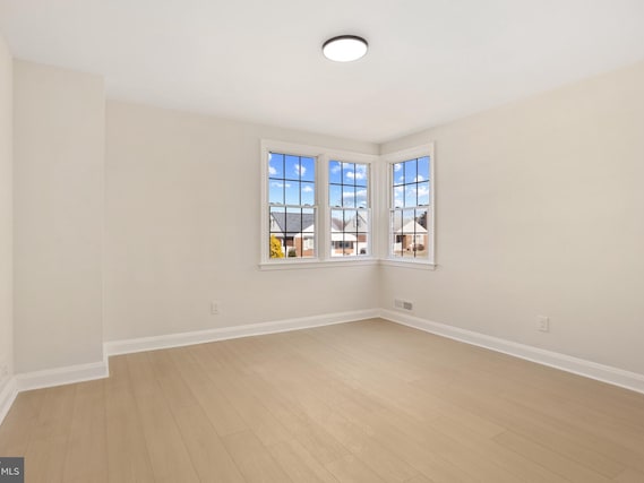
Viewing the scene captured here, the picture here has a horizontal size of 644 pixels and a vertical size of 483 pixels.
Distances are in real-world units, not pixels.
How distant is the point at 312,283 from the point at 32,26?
3652 mm

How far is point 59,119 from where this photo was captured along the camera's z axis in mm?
2822

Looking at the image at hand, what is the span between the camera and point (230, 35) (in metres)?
2.42

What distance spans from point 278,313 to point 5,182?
9.79 feet

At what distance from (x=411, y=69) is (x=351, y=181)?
233 centimetres

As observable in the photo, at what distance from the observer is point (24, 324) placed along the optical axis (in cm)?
269

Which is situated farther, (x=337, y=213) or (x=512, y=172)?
(x=337, y=213)

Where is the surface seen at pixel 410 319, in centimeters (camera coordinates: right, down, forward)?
(118, 105, 478)

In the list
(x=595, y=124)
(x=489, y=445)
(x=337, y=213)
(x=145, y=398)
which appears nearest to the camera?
(x=489, y=445)

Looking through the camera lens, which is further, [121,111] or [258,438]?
[121,111]

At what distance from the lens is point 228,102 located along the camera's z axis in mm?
3613

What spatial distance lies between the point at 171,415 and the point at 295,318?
7.77 feet

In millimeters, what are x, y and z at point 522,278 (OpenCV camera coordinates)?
(2004, 375, 3612)

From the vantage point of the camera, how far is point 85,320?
2.91 m

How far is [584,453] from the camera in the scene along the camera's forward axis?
6.61 feet

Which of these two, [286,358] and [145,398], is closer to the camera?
[145,398]

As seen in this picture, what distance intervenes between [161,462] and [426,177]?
417 centimetres

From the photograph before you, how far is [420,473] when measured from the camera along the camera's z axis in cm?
180

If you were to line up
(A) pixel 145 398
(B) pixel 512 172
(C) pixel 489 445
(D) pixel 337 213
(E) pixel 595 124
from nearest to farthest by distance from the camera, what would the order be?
(C) pixel 489 445 < (A) pixel 145 398 < (E) pixel 595 124 < (B) pixel 512 172 < (D) pixel 337 213

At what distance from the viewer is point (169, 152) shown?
148 inches

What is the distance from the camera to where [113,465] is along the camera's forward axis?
5.90 feet

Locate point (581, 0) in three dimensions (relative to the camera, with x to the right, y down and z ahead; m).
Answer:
(1.51, -1.41, 2.12)

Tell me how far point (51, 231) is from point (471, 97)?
4.01 metres
